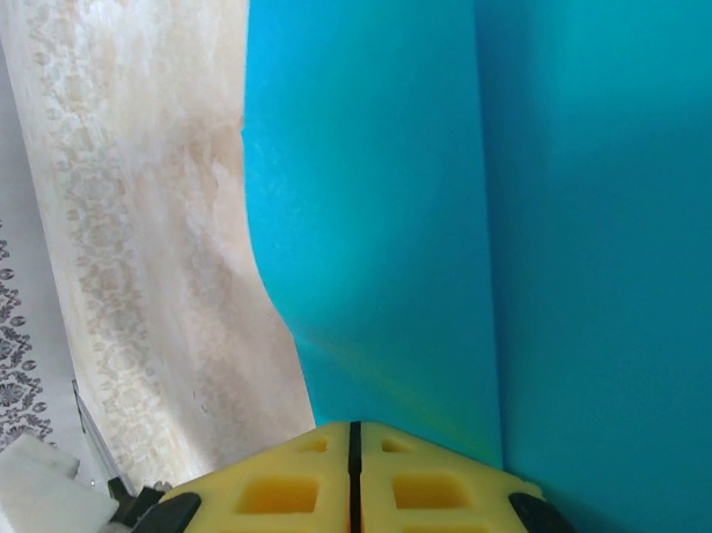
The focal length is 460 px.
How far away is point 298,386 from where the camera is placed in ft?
0.39

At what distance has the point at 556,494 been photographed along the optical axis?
0.07 meters

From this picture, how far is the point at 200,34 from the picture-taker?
121mm

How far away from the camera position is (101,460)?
511mm

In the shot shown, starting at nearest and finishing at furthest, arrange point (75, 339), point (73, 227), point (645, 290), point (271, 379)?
point (645, 290)
point (271, 379)
point (73, 227)
point (75, 339)

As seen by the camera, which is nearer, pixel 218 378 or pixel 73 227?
pixel 218 378

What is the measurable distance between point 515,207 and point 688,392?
29 millimetres

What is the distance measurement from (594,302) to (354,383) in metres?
0.05

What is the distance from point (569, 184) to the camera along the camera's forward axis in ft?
0.18

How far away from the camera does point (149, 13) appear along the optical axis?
0.15m

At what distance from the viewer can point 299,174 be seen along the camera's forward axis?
0.09 metres

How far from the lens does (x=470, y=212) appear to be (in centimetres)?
6.6

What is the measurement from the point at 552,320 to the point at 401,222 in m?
0.03

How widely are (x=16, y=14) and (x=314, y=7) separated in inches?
15.70

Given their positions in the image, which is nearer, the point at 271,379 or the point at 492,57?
the point at 492,57

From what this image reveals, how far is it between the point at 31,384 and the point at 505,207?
67.3 cm

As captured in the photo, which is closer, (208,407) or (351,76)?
(351,76)

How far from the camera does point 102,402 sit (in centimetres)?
41.3

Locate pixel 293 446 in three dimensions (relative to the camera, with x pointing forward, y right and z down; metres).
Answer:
(0.078, -0.011, 0.031)

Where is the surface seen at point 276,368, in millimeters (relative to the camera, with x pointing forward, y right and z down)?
(126, -22, 28)

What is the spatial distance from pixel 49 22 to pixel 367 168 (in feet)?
0.95

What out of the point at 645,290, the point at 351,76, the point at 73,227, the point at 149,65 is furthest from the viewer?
the point at 73,227

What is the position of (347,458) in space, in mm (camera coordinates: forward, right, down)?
(73, -1, 31)
